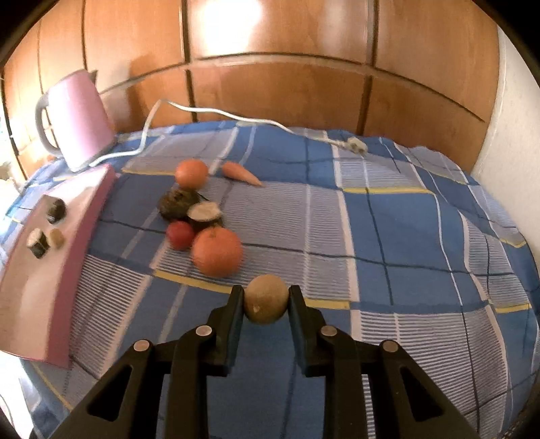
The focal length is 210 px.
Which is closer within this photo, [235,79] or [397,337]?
[397,337]

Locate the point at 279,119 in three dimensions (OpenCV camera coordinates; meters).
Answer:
(0.028, -0.249, 0.394)

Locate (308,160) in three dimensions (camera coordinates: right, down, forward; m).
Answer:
(0.058, -0.102, 0.267)

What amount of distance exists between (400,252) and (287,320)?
132mm

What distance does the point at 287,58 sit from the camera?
0.963ft

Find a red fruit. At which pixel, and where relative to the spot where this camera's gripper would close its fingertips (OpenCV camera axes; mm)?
(180, 235), offset (-74, -37, 35)

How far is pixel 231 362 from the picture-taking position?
65mm

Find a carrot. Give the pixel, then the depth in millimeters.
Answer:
(240, 172), 242 millimeters

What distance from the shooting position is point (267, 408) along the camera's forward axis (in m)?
0.09

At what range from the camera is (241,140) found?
318 mm

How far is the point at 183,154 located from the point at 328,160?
22.5 cm

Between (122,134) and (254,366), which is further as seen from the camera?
(122,134)

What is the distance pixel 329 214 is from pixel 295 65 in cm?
32.5

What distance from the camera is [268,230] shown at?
19.3 cm

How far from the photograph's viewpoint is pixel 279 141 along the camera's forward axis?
11.59 inches

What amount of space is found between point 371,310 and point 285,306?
0.08 m

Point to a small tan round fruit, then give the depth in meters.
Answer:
[267,297], 0.100 meters

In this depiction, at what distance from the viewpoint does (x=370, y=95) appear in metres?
0.31

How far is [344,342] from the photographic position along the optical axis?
66mm

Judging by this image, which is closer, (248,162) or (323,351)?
(323,351)
